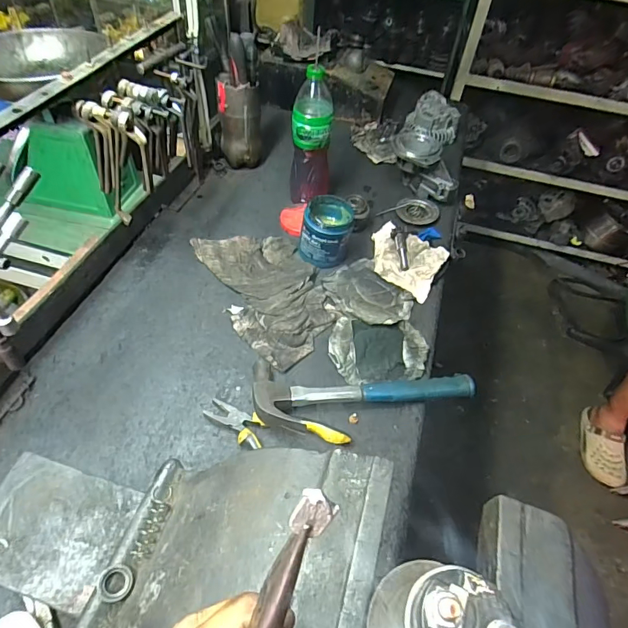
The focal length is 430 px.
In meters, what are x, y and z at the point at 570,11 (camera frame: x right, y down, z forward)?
(1.030, -1.215, 1.724)

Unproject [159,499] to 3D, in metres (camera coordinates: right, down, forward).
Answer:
(-0.129, 0.155, 0.359)

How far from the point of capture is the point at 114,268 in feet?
2.565

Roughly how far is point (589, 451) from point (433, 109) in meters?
1.299

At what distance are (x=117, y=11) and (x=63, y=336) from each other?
0.834 m

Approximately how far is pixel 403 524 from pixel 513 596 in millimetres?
290

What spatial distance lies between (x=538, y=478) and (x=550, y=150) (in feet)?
4.475

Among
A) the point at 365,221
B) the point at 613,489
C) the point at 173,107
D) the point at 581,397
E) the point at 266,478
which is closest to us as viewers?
the point at 266,478

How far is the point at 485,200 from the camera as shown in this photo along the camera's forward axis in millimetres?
2171

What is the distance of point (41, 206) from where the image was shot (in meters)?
0.892

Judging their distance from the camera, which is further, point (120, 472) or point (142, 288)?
point (142, 288)

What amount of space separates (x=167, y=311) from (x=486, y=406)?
1356 mm

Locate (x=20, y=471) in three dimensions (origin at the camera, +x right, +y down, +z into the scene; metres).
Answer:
(-0.275, 0.148, 0.403)

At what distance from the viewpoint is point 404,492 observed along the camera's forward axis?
0.563 meters

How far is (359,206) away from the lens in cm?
86.8

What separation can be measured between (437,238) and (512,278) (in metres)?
1.480

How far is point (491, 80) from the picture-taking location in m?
1.718

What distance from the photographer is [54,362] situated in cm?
65.7

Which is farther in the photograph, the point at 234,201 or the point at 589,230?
the point at 589,230

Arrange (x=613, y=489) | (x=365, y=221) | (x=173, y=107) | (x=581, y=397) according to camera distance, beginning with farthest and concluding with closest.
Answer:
(x=581, y=397) → (x=613, y=489) → (x=365, y=221) → (x=173, y=107)

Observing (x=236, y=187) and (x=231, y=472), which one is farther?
(x=236, y=187)

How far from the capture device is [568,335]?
6.524 ft

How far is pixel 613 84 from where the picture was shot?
1673 mm
